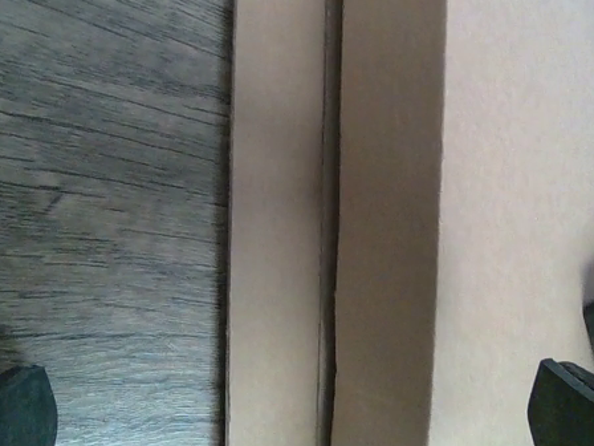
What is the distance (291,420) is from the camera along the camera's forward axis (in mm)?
135

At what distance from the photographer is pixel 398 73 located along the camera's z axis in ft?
0.401

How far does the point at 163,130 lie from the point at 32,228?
0.112 ft

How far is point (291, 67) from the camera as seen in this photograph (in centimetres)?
13.1

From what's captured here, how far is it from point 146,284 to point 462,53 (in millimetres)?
88

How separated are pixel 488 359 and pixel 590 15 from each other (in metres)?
0.118

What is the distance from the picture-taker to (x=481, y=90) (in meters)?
0.124

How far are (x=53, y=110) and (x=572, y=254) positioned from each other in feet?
0.496

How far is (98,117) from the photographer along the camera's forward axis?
0.105 meters

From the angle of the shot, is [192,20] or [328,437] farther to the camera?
[328,437]

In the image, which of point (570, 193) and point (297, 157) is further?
point (570, 193)

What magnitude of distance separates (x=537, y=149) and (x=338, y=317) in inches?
2.89

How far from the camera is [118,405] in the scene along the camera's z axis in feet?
0.363

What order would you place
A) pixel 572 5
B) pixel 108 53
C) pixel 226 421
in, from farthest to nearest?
pixel 572 5, pixel 226 421, pixel 108 53

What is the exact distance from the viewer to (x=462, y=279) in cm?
12.2

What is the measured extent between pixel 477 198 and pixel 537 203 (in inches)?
1.29

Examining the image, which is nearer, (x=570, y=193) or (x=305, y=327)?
(x=305, y=327)

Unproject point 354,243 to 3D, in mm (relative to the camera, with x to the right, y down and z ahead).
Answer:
(14, 5, 132)

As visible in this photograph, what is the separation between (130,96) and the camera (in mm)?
109

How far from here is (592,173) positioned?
0.567ft

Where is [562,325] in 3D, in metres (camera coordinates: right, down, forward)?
(0.081, 0.031, 0.160)

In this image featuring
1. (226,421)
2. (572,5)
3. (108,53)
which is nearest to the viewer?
(108,53)

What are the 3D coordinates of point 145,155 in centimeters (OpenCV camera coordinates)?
(-3.3, -1.5, 11.1)
